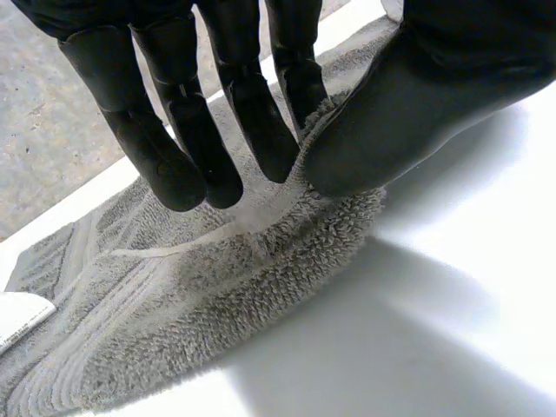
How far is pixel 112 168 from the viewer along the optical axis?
62.8 centimetres

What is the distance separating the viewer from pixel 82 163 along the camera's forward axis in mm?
625

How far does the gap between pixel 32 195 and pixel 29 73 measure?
8.08 inches

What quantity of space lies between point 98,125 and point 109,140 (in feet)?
0.104

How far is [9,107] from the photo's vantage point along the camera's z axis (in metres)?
0.552

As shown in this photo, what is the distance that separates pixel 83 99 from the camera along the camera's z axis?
605 millimetres

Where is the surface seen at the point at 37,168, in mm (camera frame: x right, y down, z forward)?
(-421, -74, 590)

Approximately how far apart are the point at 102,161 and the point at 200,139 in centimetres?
59.2

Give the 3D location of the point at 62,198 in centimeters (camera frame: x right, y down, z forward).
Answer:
(-39.5, -2.4, 62.0)

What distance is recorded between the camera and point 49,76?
571 millimetres

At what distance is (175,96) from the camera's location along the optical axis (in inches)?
5.24

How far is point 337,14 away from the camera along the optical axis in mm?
775

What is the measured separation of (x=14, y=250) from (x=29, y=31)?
1.154 feet

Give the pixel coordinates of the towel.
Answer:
[218, 296]

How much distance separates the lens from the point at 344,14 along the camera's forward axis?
28.35 inches
